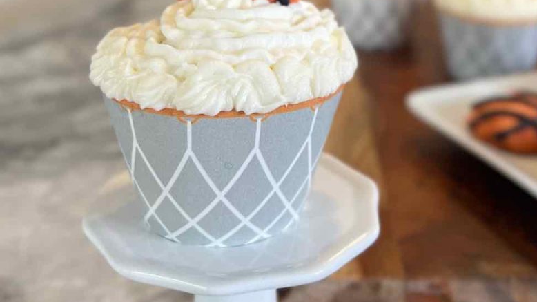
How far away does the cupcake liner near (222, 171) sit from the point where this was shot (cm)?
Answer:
The depth is 34.3 cm.
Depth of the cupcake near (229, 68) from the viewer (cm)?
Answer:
33.1 cm.
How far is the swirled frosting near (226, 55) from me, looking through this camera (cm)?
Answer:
The camera is 33.6 cm from the swirled frosting near (226, 55).
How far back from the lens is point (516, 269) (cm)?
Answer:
Looks like 44.3 cm.
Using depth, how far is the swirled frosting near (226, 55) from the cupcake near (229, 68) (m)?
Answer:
My estimate is 0.006 m.
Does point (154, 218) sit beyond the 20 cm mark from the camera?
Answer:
yes
